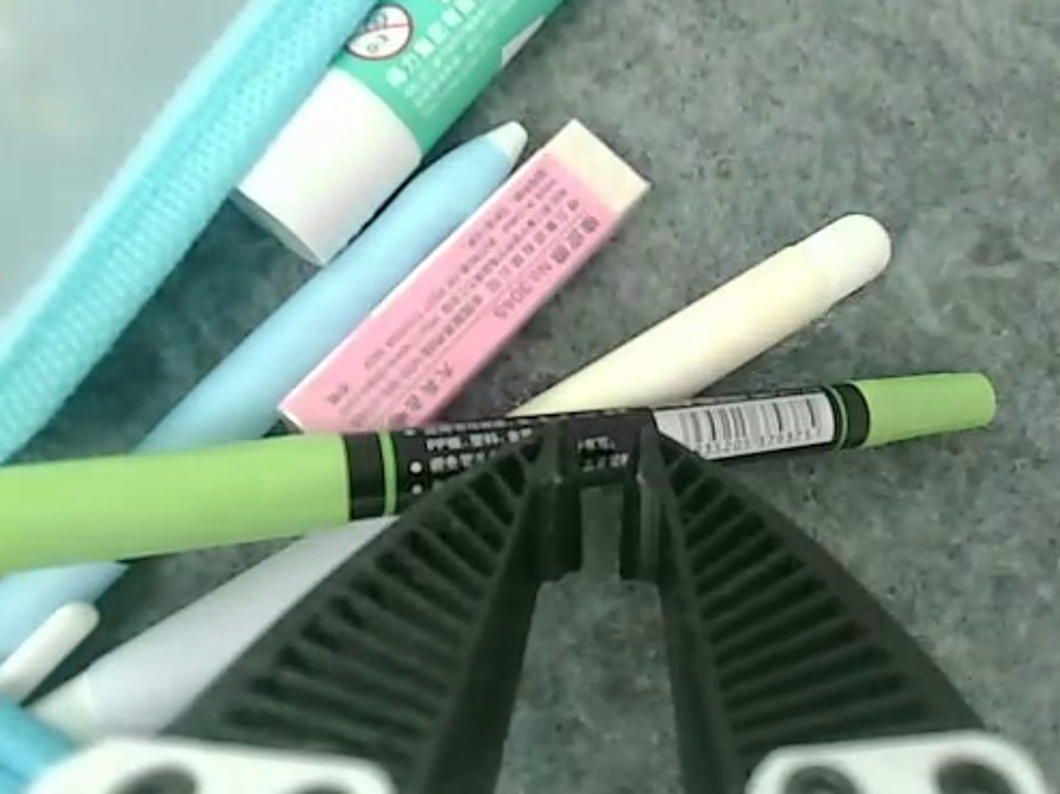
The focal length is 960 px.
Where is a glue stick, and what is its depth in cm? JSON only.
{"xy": [451, 5], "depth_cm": 14.5}
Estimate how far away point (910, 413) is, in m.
0.151
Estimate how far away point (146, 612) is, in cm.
13.5
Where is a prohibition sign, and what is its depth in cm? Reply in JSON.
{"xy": [393, 31], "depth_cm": 14.2}
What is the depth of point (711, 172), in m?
0.164
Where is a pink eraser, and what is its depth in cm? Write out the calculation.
Location: (468, 303)
Edges: (427, 259), (507, 340)
Apparent size = √((507 - 427)² + (340 - 259)²) = 114 px
True size ≈ 1.6 cm
Distance = focal length · true size / apparent size = 960 · 1.6 / 114 = 13.5 cm
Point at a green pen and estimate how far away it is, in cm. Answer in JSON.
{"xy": [170, 498], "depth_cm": 11.3}
